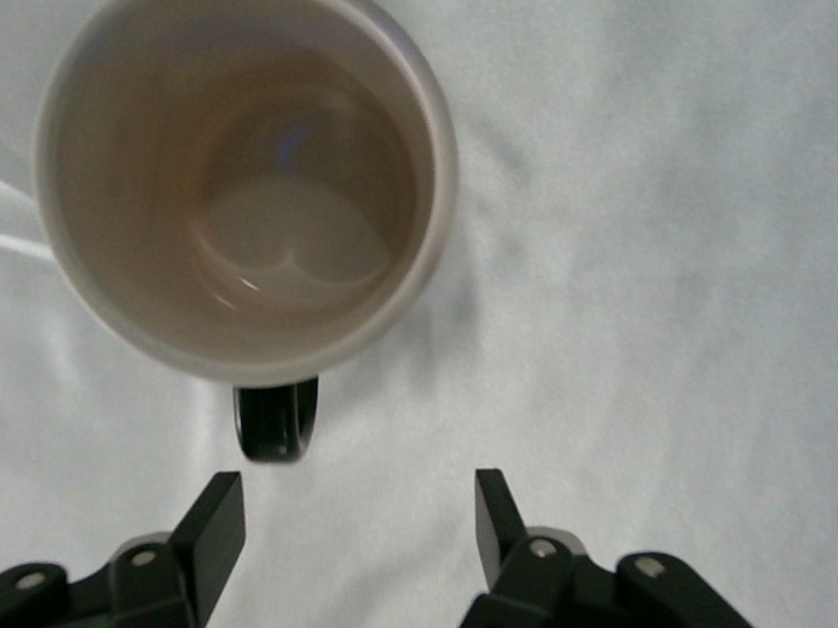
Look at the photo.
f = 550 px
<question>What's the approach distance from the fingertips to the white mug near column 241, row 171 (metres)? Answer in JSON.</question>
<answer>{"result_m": 0.046}</answer>
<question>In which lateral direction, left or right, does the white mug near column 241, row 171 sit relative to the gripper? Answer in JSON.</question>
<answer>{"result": "left"}</answer>
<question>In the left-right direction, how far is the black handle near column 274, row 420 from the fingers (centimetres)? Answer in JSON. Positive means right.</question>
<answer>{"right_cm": -2.4}</answer>
